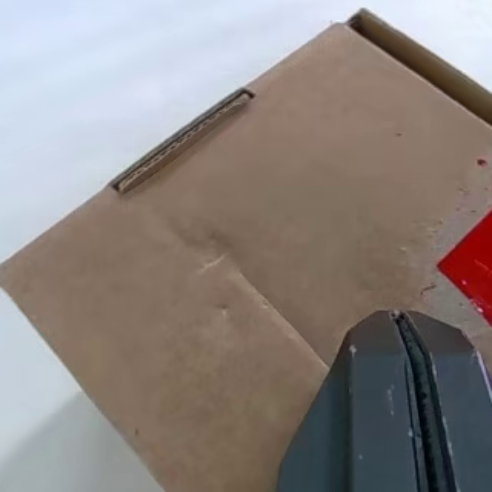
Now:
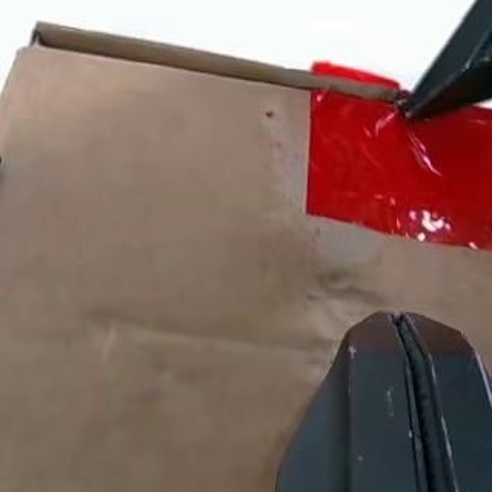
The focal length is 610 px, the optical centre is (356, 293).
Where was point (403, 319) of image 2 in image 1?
on the gripper
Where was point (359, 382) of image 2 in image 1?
on the gripper
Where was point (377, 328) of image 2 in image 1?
on the gripper
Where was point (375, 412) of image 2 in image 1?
on the gripper
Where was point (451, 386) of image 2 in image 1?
on the gripper
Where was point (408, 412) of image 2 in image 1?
on the gripper
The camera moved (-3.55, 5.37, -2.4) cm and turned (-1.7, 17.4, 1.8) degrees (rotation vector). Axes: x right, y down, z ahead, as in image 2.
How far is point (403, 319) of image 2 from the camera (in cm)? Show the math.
Match in image 1: it moves with the camera, so can't triangulate
Estimated depth ≈ 8.4 cm
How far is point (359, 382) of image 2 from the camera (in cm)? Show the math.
Match in image 1: it moves with the camera, so can't triangulate
Estimated depth ≈ 6.6 cm
